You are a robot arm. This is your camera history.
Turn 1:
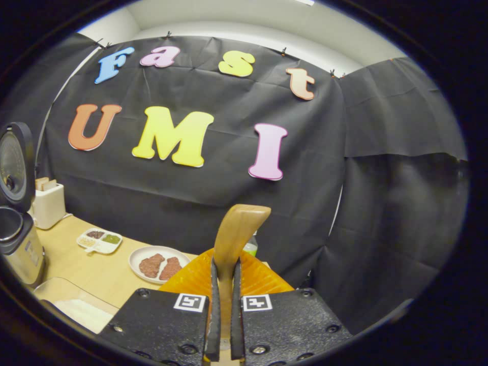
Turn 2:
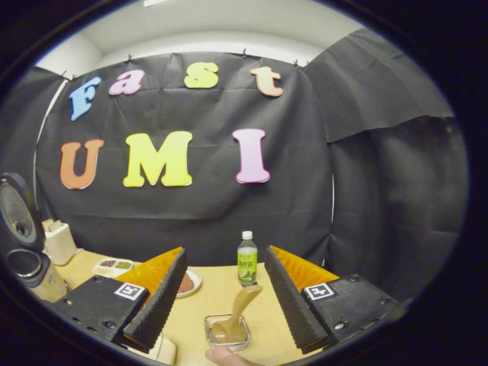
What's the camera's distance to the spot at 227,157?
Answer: about 75.7 cm
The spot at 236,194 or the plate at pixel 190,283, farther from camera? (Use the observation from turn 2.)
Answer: the spot at 236,194
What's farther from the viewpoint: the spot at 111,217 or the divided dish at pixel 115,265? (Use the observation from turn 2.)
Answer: the spot at 111,217
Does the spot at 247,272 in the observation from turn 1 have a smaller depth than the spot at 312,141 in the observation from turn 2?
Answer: yep
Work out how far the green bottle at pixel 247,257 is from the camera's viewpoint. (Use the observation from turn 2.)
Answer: about 44.4 cm
